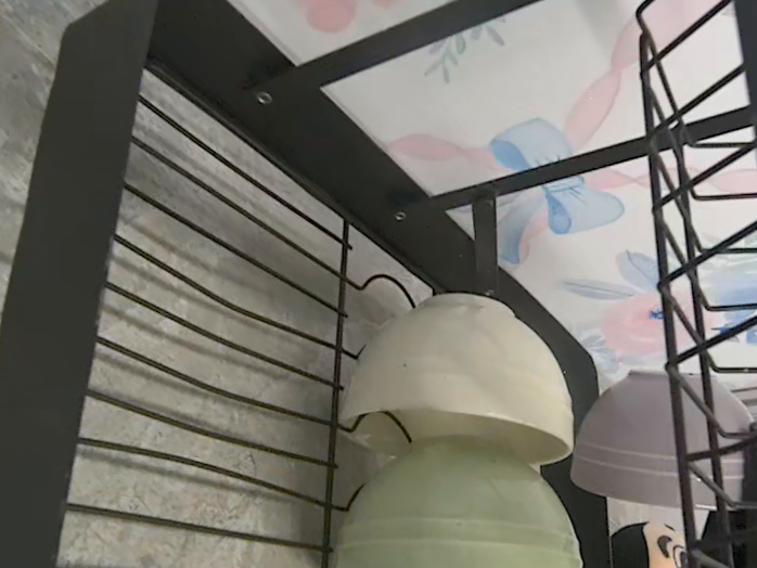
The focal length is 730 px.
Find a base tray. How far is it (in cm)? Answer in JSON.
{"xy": [0, 411], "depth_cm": 19.3}
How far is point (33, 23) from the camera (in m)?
0.258
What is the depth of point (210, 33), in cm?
25.5
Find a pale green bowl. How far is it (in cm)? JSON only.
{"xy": [450, 527], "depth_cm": 28.4}
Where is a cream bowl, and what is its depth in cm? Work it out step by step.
Position in the image: (461, 364)
Endpoints: (353, 371), (565, 382)
Span in pixels = √((565 − 353)² + (382 − 371)²) = 212 px
Actual span ≈ 9.5 cm
Distance = focal length × actual span ÷ span in pixels = 730 × 9.5 ÷ 212 = 32.7 cm
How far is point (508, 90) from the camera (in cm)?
45.9
